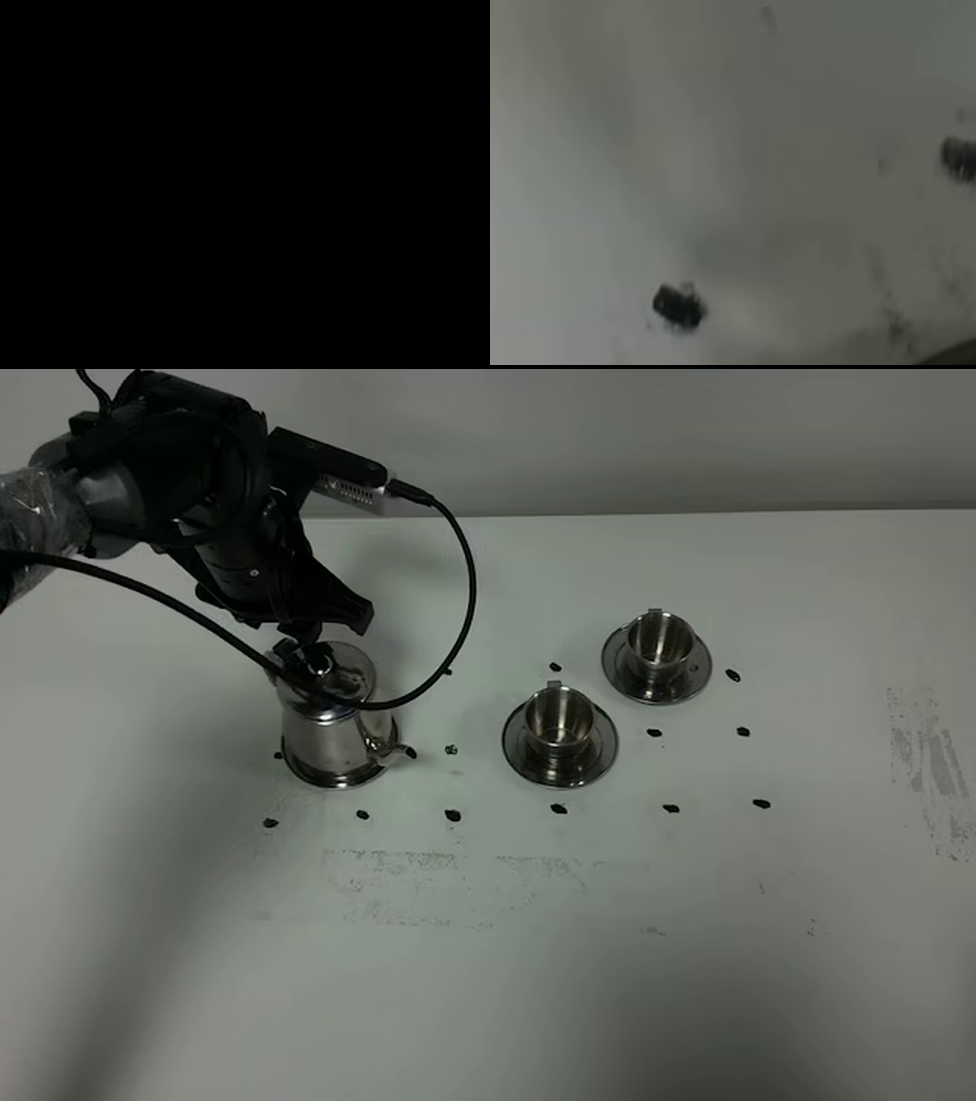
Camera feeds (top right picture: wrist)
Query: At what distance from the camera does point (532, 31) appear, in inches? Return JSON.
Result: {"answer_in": 7.9}
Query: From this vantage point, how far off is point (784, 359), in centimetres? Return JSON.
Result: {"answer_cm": 20.0}
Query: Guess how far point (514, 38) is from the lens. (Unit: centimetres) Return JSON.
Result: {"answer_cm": 20.2}
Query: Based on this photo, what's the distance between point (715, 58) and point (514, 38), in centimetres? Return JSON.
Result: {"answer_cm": 4.2}
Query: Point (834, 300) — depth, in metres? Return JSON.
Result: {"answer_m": 0.199}
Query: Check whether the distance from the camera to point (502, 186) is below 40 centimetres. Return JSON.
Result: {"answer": true}
